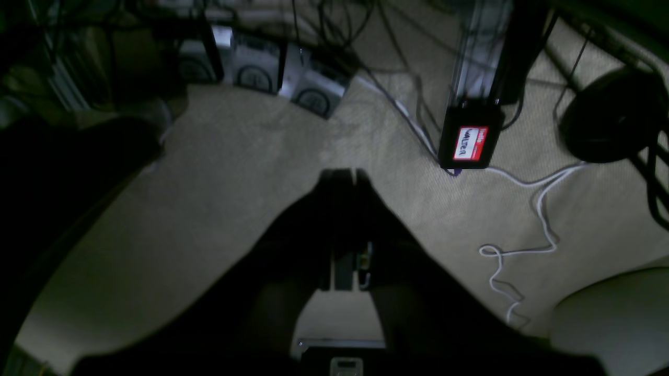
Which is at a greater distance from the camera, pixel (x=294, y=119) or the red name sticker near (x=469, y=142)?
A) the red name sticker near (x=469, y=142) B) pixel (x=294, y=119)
B)
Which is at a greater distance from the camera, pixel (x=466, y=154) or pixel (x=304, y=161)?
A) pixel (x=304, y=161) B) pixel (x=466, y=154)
A)
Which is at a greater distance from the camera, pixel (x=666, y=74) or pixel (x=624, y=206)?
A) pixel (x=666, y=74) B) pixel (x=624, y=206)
B)
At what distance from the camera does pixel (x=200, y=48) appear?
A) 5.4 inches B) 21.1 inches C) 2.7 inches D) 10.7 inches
B)
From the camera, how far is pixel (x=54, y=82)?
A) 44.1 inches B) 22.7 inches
B)
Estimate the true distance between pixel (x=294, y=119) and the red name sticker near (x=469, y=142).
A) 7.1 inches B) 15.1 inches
B)
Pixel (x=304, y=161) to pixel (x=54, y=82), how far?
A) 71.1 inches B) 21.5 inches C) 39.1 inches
B)
